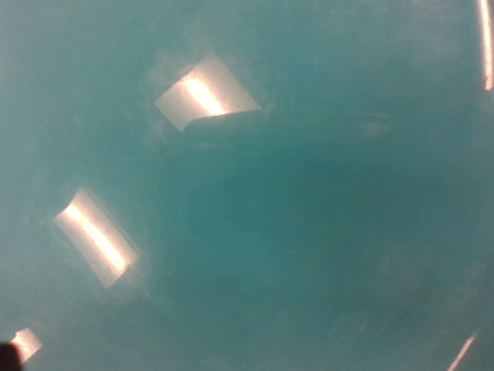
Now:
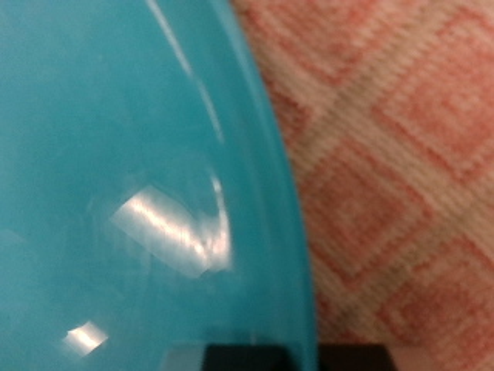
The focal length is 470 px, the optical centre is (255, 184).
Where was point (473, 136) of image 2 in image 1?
out of view
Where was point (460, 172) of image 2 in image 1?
out of view
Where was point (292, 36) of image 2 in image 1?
out of view
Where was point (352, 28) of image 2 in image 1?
out of view
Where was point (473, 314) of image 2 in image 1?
out of view
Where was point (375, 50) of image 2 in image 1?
out of view
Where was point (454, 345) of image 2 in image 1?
out of view
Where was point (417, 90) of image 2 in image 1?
out of view
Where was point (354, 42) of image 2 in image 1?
out of view
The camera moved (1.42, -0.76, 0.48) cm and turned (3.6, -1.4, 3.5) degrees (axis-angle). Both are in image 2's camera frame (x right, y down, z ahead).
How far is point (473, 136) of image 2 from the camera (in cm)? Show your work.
In image 1: out of view, so can't triangulate
Depth ≈ 6.1 cm
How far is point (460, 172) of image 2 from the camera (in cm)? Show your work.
In image 1: out of view, so can't triangulate
Depth ≈ 6.2 cm
